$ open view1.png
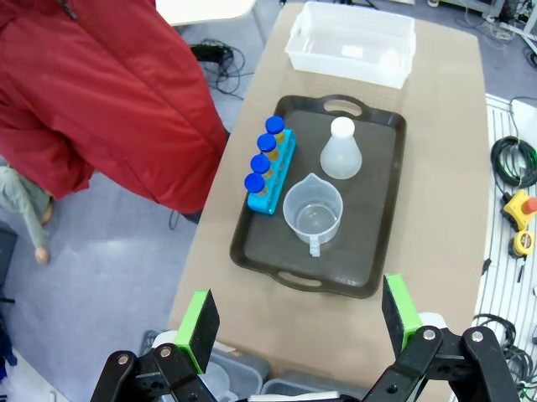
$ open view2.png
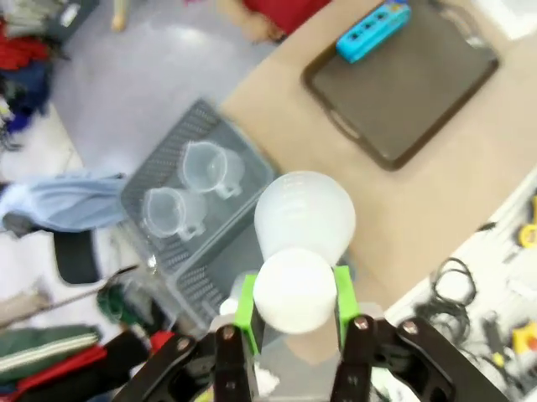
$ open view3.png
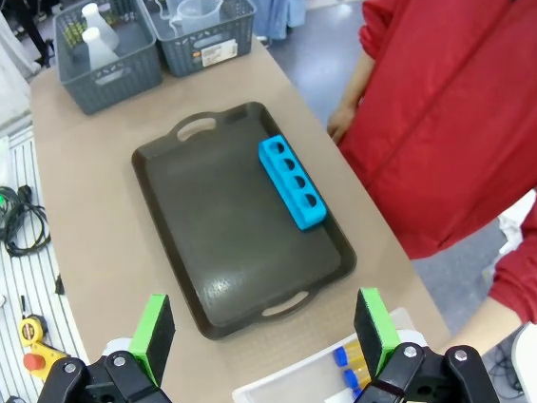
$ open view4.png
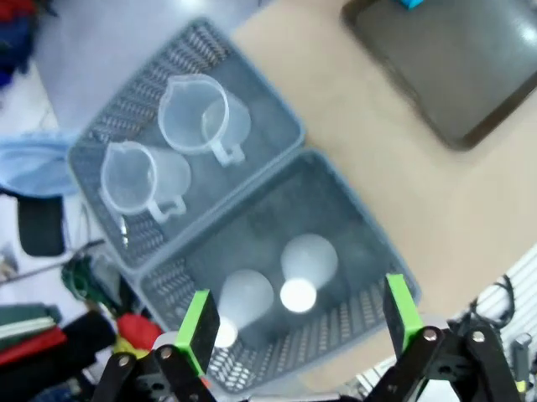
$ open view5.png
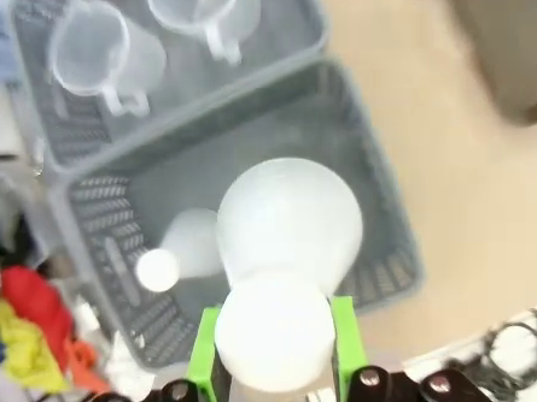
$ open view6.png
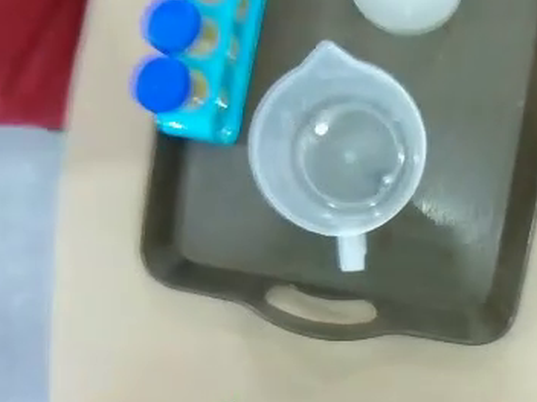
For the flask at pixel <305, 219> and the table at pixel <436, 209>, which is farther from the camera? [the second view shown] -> The table
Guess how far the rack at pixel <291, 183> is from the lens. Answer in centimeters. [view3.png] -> 58.8 cm
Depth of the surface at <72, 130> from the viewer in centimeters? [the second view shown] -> 201.3 cm
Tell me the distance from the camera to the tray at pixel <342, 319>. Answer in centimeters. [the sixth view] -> 41.5 cm
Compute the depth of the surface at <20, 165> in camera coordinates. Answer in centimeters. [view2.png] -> 225.3 cm
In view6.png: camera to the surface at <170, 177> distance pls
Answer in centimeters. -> 42.4 cm
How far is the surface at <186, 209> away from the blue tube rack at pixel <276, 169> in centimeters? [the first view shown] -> 39.3 cm
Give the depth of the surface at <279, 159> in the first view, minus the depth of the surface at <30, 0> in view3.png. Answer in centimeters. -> -130.9 cm
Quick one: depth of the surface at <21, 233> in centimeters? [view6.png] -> 152.7 cm
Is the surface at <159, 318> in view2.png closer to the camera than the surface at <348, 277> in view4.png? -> No
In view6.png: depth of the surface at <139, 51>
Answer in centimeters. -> 44.1 cm
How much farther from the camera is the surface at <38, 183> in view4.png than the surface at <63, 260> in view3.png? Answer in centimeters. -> 48.4 cm
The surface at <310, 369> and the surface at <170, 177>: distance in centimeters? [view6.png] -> 18.7 cm
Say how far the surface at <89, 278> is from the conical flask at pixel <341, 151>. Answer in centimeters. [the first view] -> 184.5 cm
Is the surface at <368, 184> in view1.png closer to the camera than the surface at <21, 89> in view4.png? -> Yes
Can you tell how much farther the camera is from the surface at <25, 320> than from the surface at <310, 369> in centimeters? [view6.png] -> 111.4 cm
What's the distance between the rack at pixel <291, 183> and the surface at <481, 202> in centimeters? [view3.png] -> 32.2 cm
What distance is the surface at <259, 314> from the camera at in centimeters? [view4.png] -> 42.3 cm
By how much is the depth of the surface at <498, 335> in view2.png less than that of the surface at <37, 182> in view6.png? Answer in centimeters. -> 90.3 cm
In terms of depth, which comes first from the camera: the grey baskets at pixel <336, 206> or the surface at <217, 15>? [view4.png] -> The grey baskets at pixel <336, 206>
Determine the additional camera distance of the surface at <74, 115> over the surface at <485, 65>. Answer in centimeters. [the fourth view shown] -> 126.8 cm
